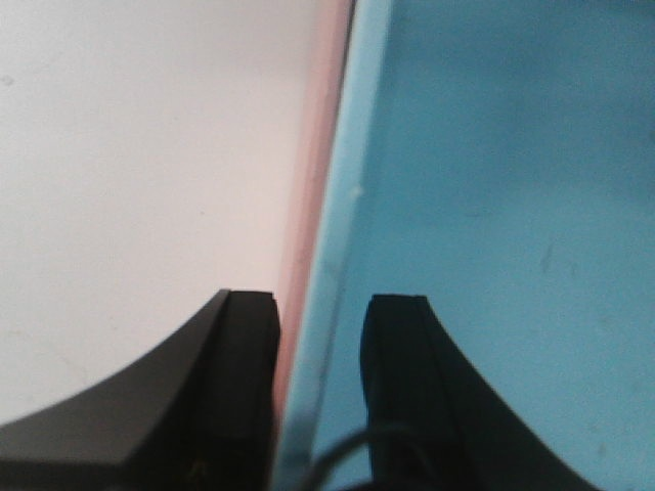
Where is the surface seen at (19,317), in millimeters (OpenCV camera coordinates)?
(-130, 42, 224)

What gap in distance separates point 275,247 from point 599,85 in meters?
0.144

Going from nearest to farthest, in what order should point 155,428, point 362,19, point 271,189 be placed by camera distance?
point 155,428, point 362,19, point 271,189

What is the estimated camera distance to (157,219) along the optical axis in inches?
8.52

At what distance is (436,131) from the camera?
18.3 cm

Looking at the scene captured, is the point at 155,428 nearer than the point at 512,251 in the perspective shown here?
Yes

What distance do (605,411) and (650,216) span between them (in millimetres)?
77

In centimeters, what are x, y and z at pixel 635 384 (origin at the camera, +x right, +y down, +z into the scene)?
(12.4, 6.3, 19.7)

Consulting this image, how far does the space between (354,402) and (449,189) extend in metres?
0.101

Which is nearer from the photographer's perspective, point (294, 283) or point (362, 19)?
point (362, 19)

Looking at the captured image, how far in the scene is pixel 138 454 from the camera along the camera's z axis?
0.193ft

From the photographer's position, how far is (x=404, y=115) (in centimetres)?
18.8

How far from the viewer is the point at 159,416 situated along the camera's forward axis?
67 mm

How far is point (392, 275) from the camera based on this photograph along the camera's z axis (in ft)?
0.639

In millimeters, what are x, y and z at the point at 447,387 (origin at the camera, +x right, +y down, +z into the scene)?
(22, 27, 84)

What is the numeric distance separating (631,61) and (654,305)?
0.094m

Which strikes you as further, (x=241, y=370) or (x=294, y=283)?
(x=294, y=283)

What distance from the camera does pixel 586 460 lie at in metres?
0.209

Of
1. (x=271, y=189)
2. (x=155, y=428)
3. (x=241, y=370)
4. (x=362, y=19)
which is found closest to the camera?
(x=155, y=428)

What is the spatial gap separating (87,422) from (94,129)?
6.65 inches

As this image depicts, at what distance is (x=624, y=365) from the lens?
195mm

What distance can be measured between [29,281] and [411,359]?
192 mm

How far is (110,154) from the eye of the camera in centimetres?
21.1
